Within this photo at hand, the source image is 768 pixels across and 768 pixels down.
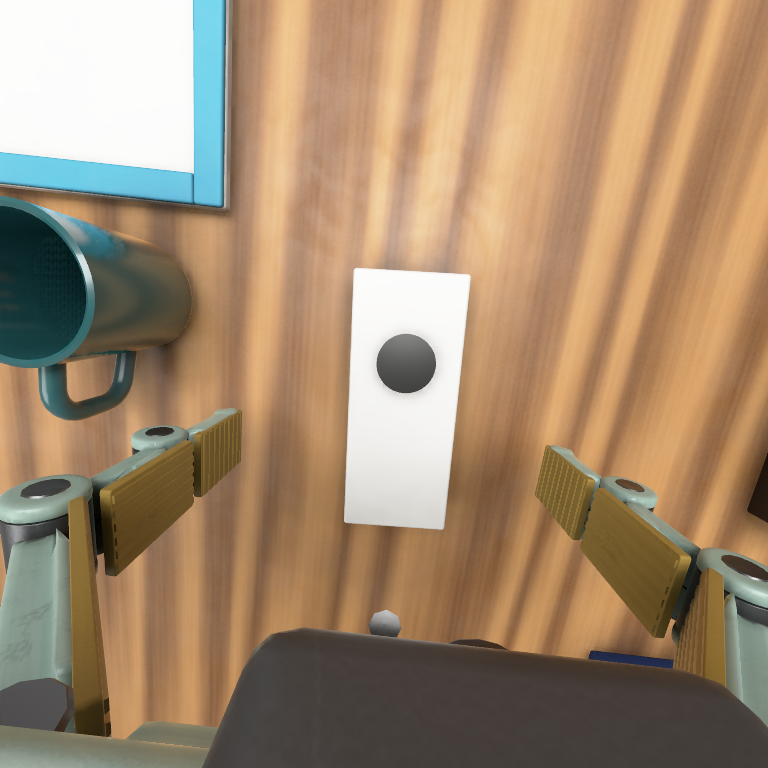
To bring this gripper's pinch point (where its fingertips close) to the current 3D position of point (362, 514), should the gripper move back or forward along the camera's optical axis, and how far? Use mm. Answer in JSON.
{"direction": "forward", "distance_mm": 32}

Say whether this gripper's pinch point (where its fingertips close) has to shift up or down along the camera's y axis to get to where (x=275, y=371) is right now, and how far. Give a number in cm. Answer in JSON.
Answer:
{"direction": "up", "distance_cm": 5.0}

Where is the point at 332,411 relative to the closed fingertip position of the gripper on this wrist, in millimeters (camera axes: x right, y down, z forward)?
(-42, -20, 50)

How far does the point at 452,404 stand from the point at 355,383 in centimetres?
6.3

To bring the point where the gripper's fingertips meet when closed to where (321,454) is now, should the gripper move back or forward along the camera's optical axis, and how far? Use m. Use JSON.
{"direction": "forward", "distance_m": 0.057}

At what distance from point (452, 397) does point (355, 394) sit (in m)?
0.062

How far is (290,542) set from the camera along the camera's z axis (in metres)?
0.274

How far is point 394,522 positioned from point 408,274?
0.164 metres

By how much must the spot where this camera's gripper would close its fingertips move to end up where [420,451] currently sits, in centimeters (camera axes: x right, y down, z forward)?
(2.0, 0.4, 2.2)

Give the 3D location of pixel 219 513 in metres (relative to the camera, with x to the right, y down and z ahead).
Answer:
(-0.131, 0.103, 0.271)

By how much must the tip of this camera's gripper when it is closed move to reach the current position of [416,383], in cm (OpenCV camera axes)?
(1.6, -4.1, 0.6)

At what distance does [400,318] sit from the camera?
206 mm

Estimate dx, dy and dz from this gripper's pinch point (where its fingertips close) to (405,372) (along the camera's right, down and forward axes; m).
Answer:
(0.009, -0.047, 0.004)

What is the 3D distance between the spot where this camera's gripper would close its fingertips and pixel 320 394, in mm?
77

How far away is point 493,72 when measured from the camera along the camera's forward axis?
0.205m

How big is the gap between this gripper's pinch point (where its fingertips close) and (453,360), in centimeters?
6.8

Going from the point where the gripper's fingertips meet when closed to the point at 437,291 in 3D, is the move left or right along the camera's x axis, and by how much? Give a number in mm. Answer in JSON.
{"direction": "right", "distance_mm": 28}

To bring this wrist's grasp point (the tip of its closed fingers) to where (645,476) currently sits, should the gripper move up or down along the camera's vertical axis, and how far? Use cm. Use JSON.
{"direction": "down", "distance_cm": 2.9}

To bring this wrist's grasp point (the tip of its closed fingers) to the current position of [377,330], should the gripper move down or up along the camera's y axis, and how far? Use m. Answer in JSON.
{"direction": "up", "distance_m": 0.073}

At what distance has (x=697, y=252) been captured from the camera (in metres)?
0.222
